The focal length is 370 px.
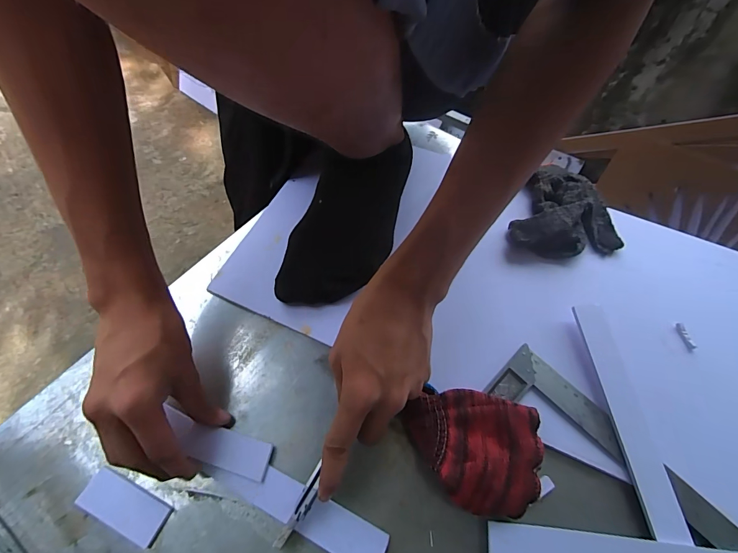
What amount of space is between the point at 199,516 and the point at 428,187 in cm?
41.9

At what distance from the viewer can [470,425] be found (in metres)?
0.292

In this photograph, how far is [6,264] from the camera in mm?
1179

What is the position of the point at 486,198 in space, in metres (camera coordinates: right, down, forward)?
(0.083, -0.055, 0.261)

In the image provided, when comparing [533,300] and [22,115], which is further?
[533,300]

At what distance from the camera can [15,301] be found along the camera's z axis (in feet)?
3.660

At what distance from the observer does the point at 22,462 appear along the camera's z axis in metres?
0.297

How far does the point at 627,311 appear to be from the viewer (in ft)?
2.517

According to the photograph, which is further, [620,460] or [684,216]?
[684,216]

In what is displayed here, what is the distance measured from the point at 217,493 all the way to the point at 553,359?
0.311 m

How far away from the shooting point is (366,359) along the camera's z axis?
10.07 inches

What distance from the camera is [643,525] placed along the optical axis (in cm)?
28.5

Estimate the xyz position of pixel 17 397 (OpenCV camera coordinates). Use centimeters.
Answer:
(-93.0, 32.0, 98.1)

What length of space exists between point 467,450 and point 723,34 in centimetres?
90.5

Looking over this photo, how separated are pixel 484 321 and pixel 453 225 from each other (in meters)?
0.159

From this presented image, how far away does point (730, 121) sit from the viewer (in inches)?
31.91

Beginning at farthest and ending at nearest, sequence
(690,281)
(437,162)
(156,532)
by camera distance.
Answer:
(690,281) > (437,162) > (156,532)

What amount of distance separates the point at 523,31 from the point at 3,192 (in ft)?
5.740

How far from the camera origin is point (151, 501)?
28.6 centimetres

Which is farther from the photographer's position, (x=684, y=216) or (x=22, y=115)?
(x=684, y=216)

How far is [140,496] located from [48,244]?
51.27 inches

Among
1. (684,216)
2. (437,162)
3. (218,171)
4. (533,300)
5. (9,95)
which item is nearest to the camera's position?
(9,95)

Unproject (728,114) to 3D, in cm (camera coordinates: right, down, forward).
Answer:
(72.4, -32.6, 75.0)
